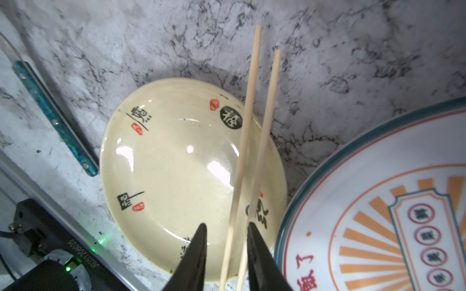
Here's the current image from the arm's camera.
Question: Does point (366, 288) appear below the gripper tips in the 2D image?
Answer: yes

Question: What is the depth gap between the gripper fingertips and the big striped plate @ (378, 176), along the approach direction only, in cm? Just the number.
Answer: 1.6

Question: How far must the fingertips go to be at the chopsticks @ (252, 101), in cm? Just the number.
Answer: 7.9

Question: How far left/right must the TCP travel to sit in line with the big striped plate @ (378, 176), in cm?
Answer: 9.0 to the right

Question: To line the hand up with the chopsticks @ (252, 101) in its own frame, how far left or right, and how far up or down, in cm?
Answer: 1.6 to the right, 6.2 up

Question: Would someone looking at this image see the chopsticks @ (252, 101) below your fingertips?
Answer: no

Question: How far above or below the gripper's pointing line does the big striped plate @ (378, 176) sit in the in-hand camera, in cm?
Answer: 2.7 up

